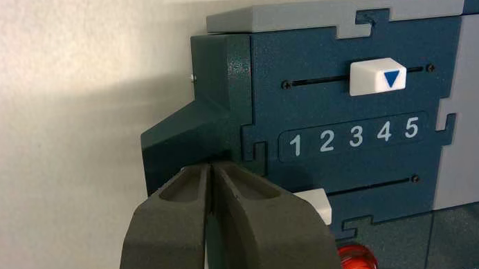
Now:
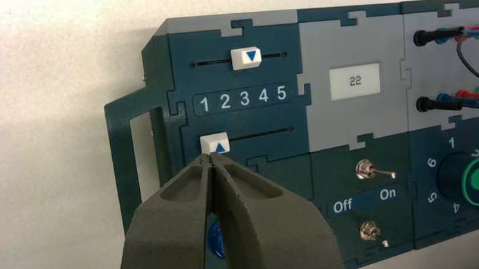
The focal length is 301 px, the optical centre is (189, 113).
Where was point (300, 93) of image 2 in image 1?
[439, 127]
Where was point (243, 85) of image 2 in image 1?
[357, 116]
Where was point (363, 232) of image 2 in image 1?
out of view
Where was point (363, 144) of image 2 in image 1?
out of view
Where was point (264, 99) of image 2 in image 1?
[385, 137]
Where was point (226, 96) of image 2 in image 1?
[330, 133]
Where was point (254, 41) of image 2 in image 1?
[387, 46]
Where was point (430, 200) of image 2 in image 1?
out of view
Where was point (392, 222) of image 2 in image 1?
out of view
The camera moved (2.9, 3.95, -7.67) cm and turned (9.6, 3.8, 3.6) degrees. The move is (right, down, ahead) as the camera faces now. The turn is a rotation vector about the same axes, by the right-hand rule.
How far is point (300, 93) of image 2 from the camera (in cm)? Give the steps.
In image 1: (439, 127)
Lens distortion: small
Without the rotation = (439, 127) rotated by (-9.6, -3.8, -3.6) degrees = (413, 162)
Disparity in x = 413 − 300 = 113 px
Pixels from centre = 413 − 189 = 224 px
Depth = (focal length × move right − pixels from centre × move ahead) ÷ disparity = (301 × 2.9 − 224 × (-7.67)) ÷ 113 = (872.9 − (-1718.08)) ÷ 113 = 2590.98 ÷ 113 = 22.9 cm
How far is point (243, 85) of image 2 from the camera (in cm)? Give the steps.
In image 1: (357, 116)
Lens distortion: small
Without the rotation = (357, 116) rotated by (-9.6, -3.8, -3.6) degrees = (335, 156)
Disparity in x = 335 − 243 = 92 px
Pixels from centre = 335 − 189 = 146 px
Depth = (focal length × move right − pixels from centre × move ahead) ÷ disparity = (301 × 2.9 − 146 × (-7.67)) ÷ 92 = (872.9 − (-1119.82)) ÷ 92 = 1992.72 ÷ 92 = 21.7 cm
